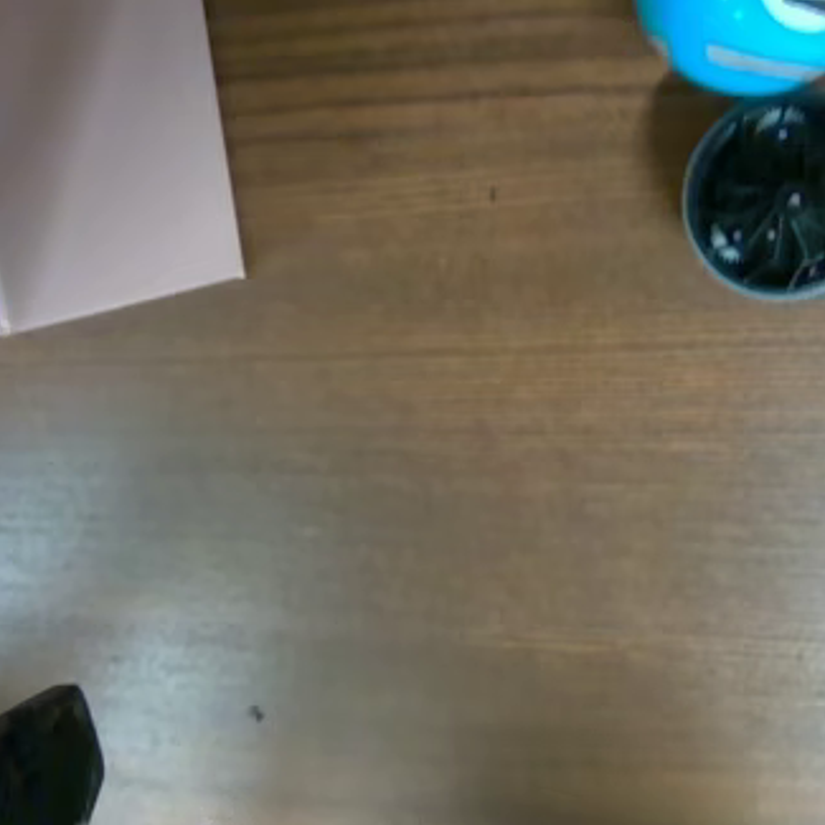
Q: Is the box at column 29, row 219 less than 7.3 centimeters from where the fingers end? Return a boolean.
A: False
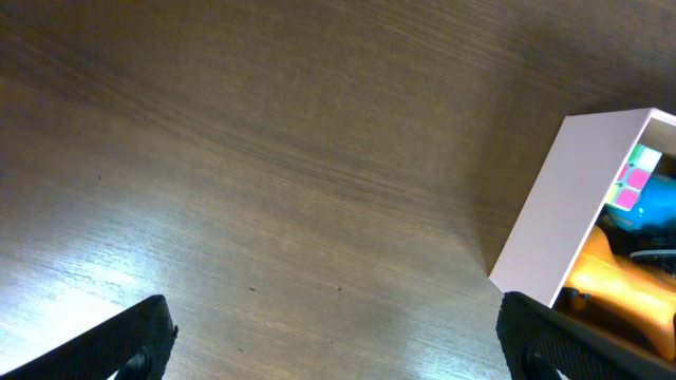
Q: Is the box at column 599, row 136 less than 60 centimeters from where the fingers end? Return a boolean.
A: True
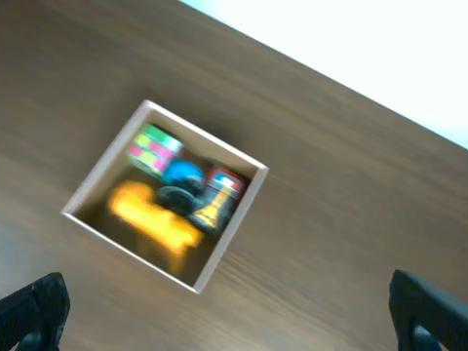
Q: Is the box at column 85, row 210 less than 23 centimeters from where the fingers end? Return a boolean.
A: False
